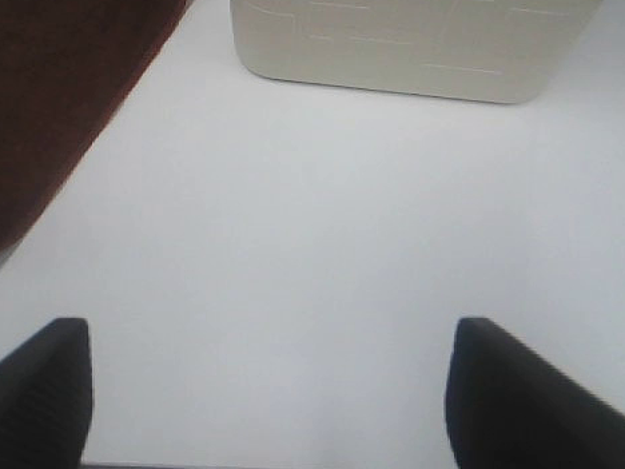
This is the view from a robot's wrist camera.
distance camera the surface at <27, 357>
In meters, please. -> It's 0.10 m away.
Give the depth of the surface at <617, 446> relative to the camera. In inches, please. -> The depth is 3 in.
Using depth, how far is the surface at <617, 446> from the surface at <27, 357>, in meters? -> 0.08 m
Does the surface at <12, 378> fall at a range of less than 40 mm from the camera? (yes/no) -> No
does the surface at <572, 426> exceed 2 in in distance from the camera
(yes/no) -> Yes
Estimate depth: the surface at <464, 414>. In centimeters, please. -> Approximately 12 cm.
